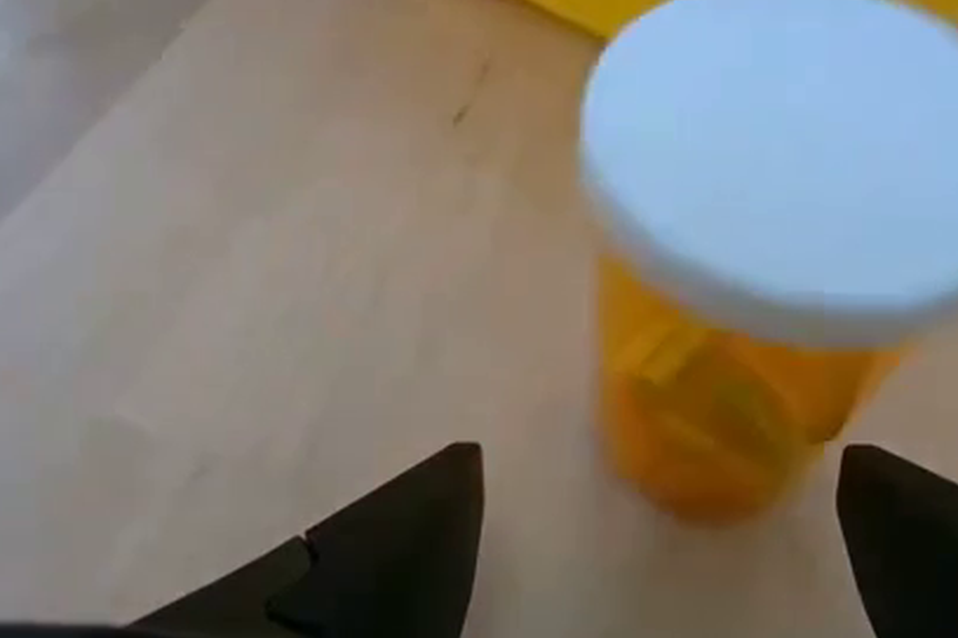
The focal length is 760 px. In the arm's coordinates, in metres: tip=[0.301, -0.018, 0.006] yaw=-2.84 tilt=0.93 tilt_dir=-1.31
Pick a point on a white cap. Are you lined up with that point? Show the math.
White cap: pixel (813, 141)
Going straight down, the gripper lands at: (638, 477)
Error right in the picture ≈ 0.012 m
Error up in the picture ≈ 0.014 m
Picture right, in the arm's axes = (cos(yaw), sin(yaw)) = (cos(-2.84), sin(-2.84)) = (-0.955, -0.297)
Picture up, in the arm's axes = (-sin(yaw), cos(yaw)) = (0.297, -0.955)
Move = error right · picture right + error up · picture up = 0.012 · (-0.955, -0.297) + 0.014 · (0.297, -0.955) = (-0.007, -0.017) m
New position = tip + move = (0.301, -0.018) + (-0.007, -0.017) = (0.294, -0.035) m
Length of the move = √((-0.007)² + (-0.017)²) = 0.018 m
Lined up (within 0.02 m)? 0.018 < 0.02, so yes
